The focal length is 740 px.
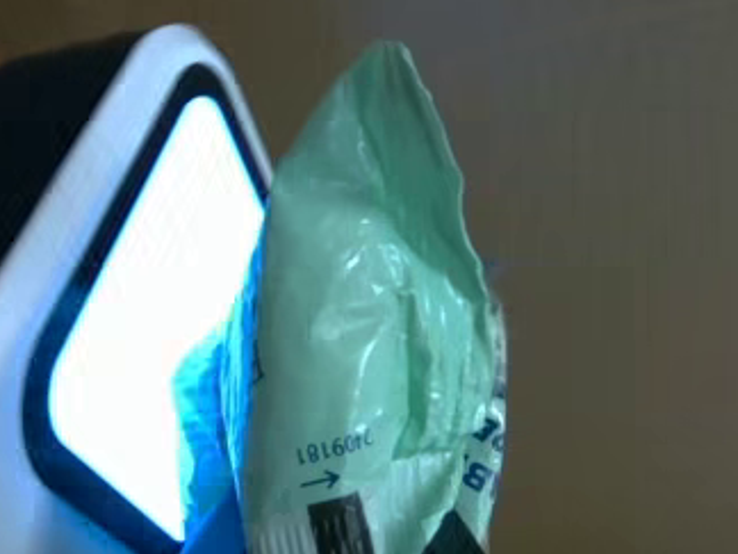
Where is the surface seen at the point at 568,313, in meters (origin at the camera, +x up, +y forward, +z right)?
(-0.014, 0.301, 0.080)

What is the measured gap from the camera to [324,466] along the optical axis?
71 millimetres

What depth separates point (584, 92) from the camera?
0.756 ft

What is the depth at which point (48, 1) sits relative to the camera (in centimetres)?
21.9

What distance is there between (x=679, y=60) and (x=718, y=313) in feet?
0.386

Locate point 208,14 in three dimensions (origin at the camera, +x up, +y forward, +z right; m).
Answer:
(0.081, 0.222, -0.050)

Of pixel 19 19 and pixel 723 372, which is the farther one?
pixel 723 372

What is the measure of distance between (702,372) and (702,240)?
78 millimetres

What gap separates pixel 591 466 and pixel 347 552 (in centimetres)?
33.7

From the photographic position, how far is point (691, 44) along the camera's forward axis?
21.6 centimetres

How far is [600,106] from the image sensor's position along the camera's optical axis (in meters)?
0.234

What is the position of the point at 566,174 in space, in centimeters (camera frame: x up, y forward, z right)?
(3.5, 25.3, 6.7)

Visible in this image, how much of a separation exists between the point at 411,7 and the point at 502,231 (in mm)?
92

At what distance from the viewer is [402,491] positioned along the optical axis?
0.076m

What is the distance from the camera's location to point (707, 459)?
36.6cm

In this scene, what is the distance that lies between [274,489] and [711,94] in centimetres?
20.8

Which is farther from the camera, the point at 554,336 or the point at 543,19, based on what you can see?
the point at 554,336

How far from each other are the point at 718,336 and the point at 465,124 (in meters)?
0.145

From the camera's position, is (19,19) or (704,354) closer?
(19,19)

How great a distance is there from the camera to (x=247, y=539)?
73 mm

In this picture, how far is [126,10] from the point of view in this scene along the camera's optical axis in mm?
222
